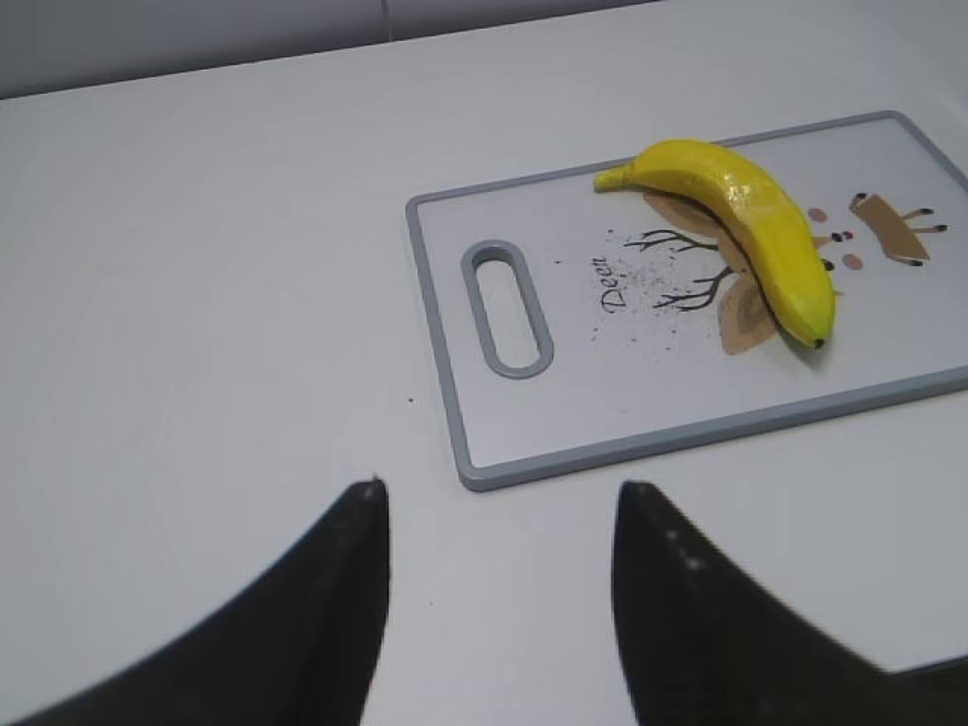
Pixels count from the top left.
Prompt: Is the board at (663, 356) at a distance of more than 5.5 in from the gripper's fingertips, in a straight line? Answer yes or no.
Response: Yes

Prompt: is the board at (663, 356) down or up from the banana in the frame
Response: Down

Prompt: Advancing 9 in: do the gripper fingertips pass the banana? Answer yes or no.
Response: No

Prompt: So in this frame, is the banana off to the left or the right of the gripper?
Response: Right

